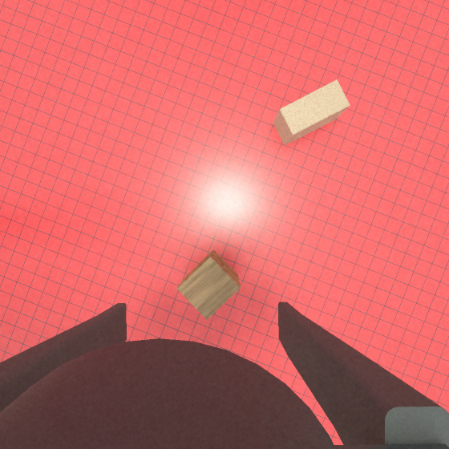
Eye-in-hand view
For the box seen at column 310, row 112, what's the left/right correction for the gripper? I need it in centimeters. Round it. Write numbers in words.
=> Nine centimetres to the right.
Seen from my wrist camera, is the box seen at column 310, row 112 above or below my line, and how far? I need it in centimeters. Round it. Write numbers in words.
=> Sixteen centimetres up.
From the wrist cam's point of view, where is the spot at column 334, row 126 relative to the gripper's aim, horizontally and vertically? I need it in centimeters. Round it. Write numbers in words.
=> Thirteen centimetres to the right and sixteen centimetres up.
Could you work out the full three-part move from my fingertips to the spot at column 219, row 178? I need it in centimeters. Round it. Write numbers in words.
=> One centimetre to the right, ten centimetres up and sixteen centimetres forward.
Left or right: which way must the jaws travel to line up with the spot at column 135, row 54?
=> Left.
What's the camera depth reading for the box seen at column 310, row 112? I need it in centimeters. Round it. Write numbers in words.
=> Twenty-six centimetres.
